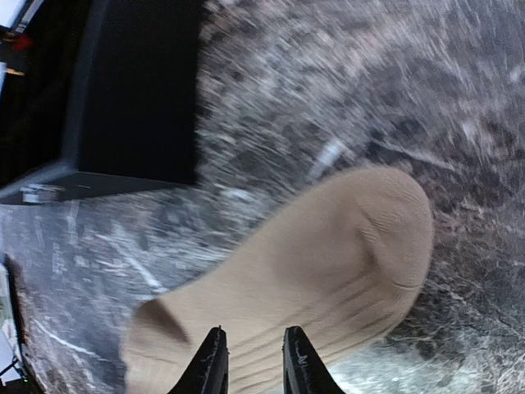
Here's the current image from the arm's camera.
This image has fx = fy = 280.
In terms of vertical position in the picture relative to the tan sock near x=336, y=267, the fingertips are further down.
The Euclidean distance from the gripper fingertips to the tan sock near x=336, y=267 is 4.4 centimeters.
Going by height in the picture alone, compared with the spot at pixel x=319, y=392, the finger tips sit higher.
